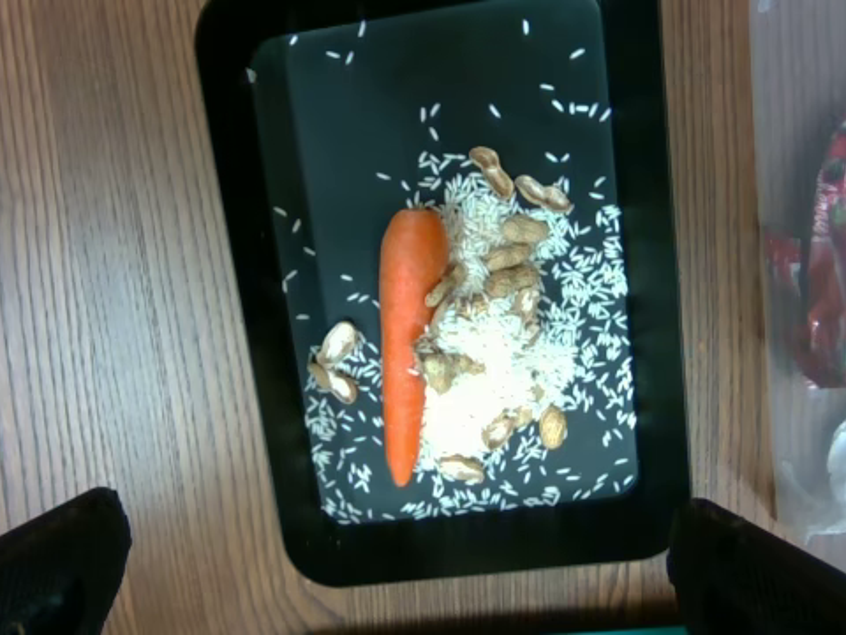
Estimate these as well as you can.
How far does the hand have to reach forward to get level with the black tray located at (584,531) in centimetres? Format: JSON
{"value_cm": 14.3}
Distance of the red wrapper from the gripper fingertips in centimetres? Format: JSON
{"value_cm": 23.1}
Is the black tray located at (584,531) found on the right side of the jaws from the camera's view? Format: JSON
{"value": true}
